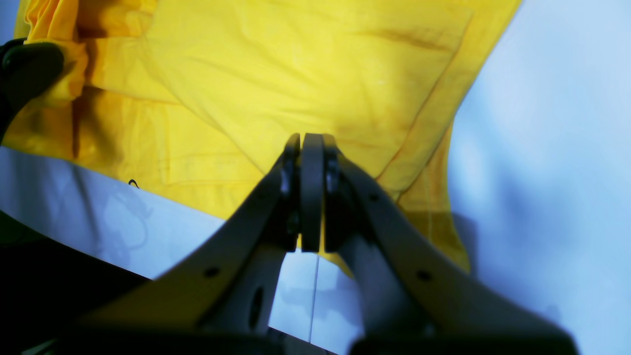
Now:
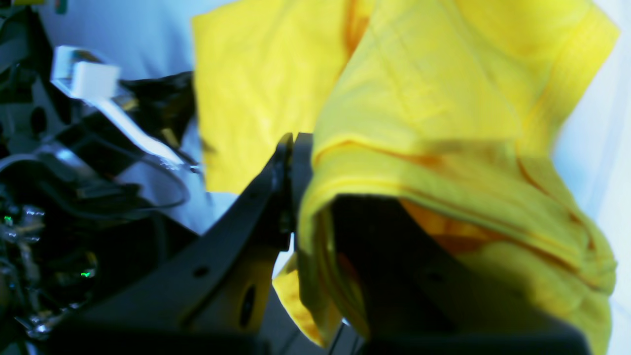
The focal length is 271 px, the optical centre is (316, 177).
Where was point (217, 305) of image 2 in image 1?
on the gripper
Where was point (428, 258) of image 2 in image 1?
on the gripper
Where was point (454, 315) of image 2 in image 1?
on the gripper
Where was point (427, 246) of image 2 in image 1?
on the gripper
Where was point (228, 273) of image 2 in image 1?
on the gripper
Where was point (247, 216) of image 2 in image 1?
on the gripper
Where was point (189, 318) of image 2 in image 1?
on the gripper
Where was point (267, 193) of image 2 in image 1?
on the gripper
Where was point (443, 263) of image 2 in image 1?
on the gripper
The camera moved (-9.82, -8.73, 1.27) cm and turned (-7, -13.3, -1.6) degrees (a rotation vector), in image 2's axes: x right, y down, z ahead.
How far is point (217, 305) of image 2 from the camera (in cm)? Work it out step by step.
In image 1: it moves with the camera, so can't triangulate
Depth by eye ≈ 5.3 cm
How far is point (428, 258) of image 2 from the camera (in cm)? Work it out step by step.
In image 1: it moves with the camera, so can't triangulate
Depth by eye ≈ 6.2 cm
